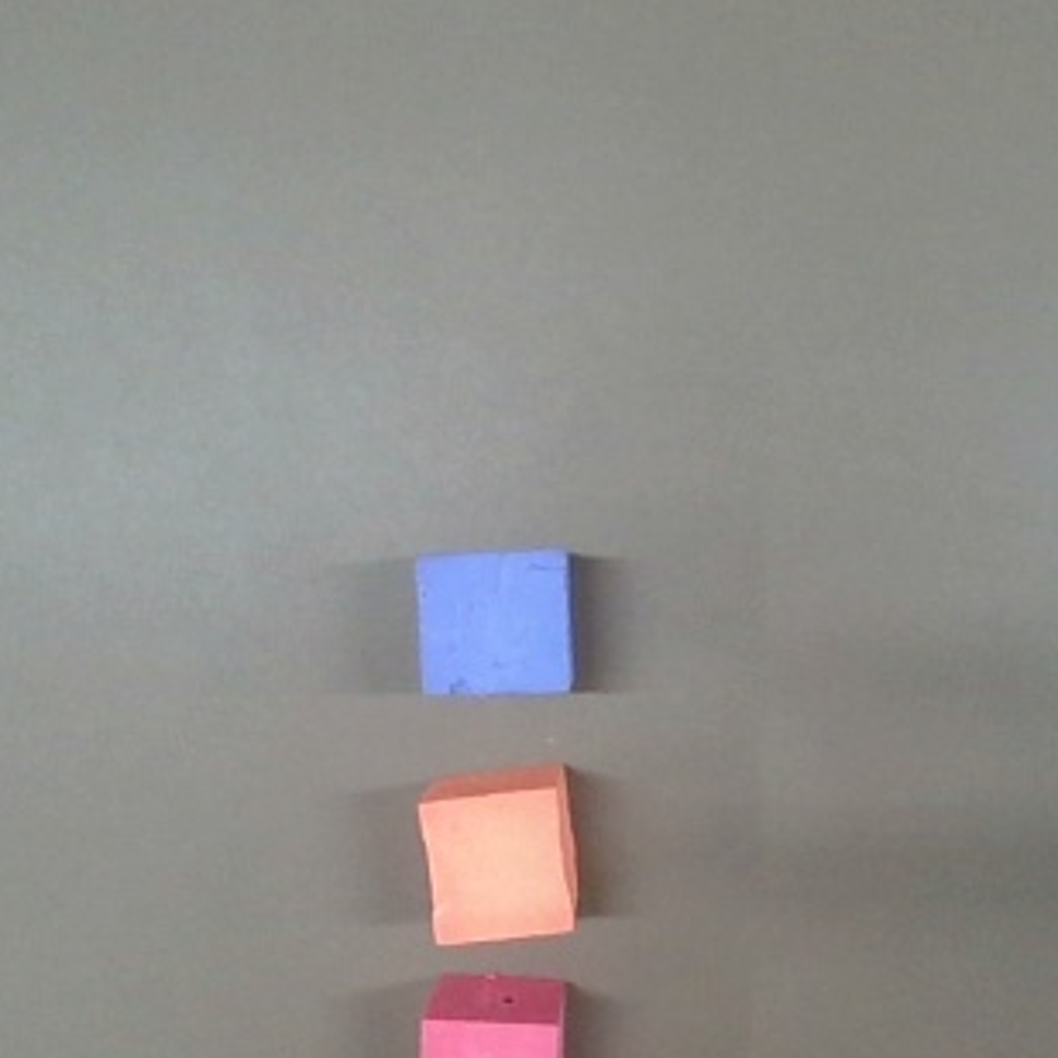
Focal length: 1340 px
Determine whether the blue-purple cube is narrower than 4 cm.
no
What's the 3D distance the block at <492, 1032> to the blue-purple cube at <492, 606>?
18.3 cm
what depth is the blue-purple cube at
55.1 cm
